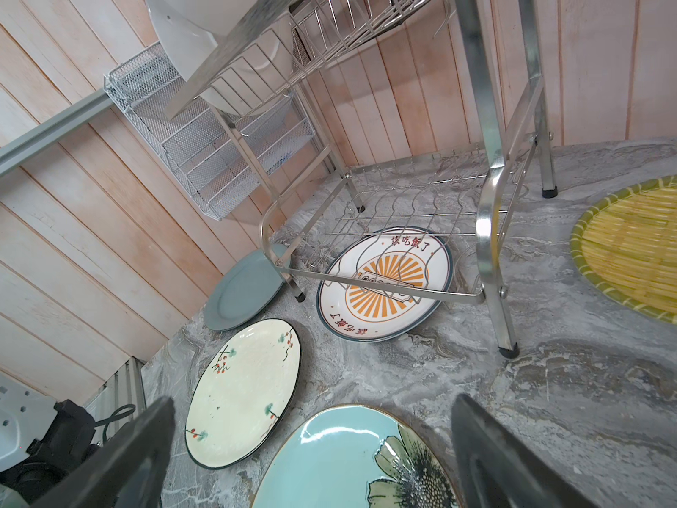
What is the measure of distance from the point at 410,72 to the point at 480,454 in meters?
0.642

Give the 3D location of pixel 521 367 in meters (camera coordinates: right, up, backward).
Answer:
(0.169, -0.099, -0.283)

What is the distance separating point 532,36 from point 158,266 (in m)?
0.790

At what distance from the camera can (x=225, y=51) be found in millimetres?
213

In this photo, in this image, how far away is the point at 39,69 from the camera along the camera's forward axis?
1.603 feet

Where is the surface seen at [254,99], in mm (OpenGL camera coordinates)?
(-105, 176, -337)

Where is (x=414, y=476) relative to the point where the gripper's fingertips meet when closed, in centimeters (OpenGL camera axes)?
(7.1, -12.8, -15.6)

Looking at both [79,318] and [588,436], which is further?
[79,318]

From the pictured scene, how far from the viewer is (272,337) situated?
45.8cm

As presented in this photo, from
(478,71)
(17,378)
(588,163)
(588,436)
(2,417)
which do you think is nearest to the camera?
(478,71)

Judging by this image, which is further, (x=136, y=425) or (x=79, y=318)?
(x=79, y=318)

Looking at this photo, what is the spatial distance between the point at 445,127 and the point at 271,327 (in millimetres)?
512

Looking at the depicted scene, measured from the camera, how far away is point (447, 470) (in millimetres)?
253

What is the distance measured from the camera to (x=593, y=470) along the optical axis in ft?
0.717

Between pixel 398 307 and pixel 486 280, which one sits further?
pixel 398 307

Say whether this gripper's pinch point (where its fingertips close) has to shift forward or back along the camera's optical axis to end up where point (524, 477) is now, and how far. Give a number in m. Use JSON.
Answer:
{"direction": "back", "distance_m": 0.024}

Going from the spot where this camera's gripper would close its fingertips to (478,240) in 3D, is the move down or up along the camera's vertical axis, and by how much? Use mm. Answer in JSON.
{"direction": "up", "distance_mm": 59}

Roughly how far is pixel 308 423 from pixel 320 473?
44 mm

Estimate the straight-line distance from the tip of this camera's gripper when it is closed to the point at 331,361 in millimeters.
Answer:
305

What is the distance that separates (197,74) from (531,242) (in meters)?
0.412

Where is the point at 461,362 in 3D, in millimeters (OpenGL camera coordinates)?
(126, -106, -310)

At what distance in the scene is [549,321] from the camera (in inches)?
11.89

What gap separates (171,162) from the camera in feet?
1.950

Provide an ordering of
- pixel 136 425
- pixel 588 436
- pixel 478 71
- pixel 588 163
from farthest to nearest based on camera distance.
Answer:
pixel 588 163 > pixel 588 436 > pixel 478 71 > pixel 136 425

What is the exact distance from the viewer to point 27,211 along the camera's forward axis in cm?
50.9

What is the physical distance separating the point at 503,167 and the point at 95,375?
882 millimetres

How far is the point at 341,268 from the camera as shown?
1.680ft
